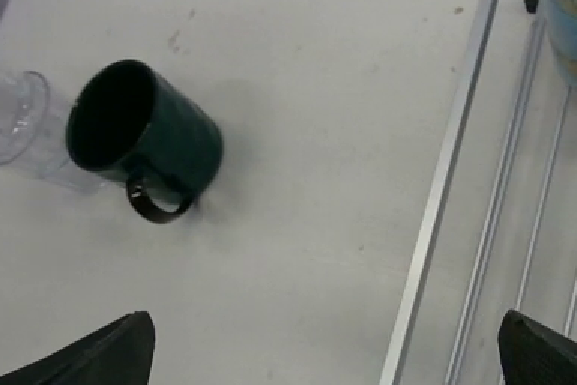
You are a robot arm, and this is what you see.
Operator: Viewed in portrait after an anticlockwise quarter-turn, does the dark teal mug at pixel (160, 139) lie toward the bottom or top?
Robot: bottom
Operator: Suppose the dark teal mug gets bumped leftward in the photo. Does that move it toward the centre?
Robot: no
